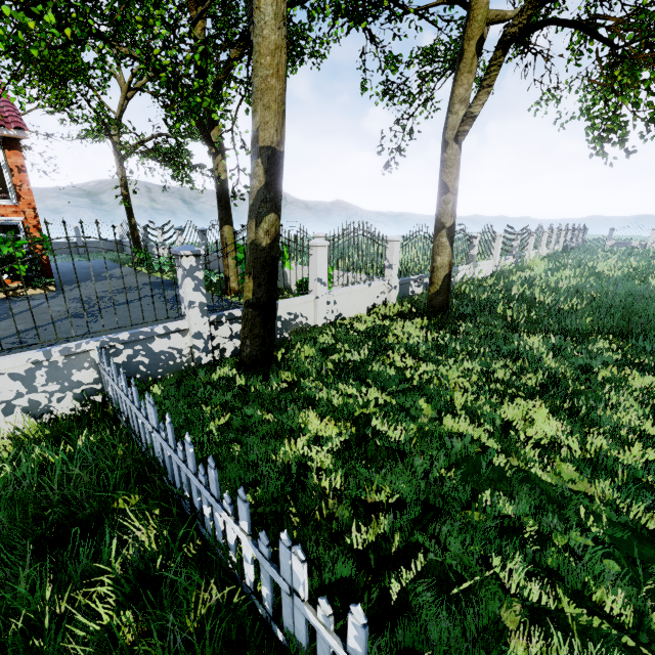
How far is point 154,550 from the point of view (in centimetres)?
280

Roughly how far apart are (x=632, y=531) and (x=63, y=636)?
504cm

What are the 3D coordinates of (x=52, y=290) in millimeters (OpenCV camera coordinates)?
(-12094, -1644, 14414)

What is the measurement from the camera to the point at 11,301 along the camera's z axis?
500 inches

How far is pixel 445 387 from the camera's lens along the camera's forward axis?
545 centimetres

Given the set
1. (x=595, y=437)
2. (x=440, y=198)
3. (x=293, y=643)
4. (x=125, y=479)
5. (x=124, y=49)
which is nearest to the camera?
(x=293, y=643)

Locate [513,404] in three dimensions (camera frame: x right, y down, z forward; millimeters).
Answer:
(2752, 1145, 4852)

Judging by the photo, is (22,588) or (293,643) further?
(22,588)

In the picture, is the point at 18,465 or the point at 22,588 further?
the point at 18,465

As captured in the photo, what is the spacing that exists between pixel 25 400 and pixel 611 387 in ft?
30.2

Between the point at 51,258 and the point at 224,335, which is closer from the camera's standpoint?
the point at 224,335

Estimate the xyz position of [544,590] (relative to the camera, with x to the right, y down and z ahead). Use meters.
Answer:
(1.64, 1.97, 2.46)

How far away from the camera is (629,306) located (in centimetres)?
957

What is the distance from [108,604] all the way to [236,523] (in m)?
1.19

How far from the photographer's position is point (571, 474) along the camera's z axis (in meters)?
4.03

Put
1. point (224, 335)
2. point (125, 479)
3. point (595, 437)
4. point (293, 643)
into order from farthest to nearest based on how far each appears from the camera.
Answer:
point (224, 335)
point (595, 437)
point (125, 479)
point (293, 643)

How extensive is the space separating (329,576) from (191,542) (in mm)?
1399

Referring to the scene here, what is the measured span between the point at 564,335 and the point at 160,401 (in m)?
8.73

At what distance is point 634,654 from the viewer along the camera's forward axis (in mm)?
2357

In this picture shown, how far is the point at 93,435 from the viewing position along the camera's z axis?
468cm

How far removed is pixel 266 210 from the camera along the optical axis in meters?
5.44

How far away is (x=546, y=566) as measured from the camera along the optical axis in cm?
297

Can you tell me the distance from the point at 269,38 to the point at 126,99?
22144mm
